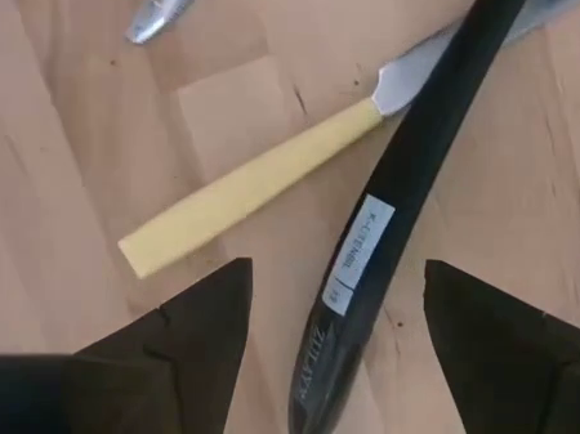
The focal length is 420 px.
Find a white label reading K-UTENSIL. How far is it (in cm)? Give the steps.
Location: (375, 214)
Edges: (330, 306), (380, 201)
Apparent size = √((380 − 330)² + (306 − 201)²) = 116 px
True size ≈ 3.9 cm
Distance from the camera = focal length × true size ÷ apparent size = 420 × 3.9 ÷ 116 = 14.1 cm
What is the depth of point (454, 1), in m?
0.14
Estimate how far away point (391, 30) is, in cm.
14.7
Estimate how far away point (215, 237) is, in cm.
16.8
